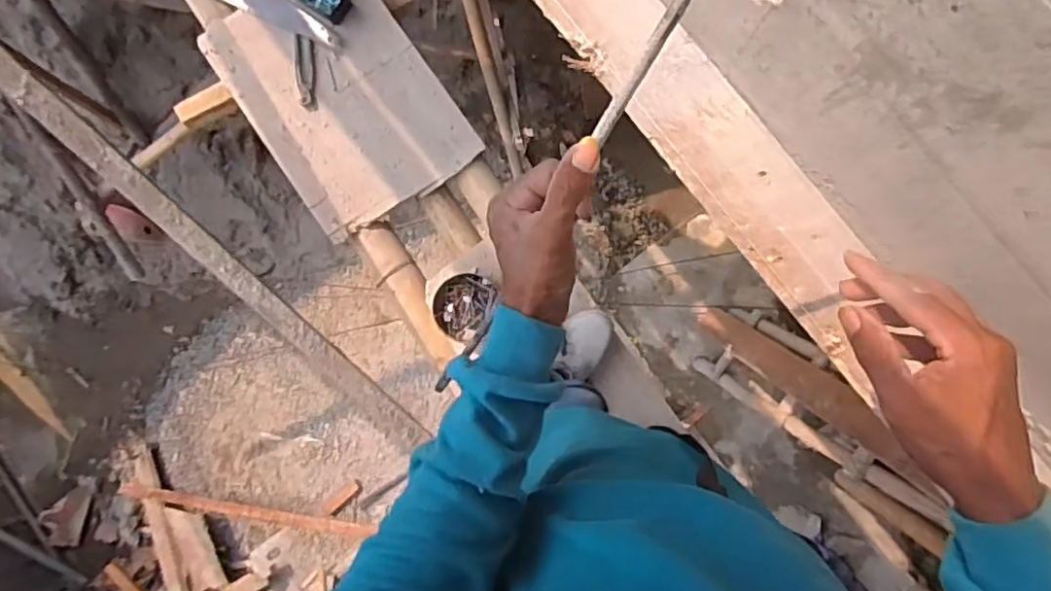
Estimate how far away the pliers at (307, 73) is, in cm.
140.1
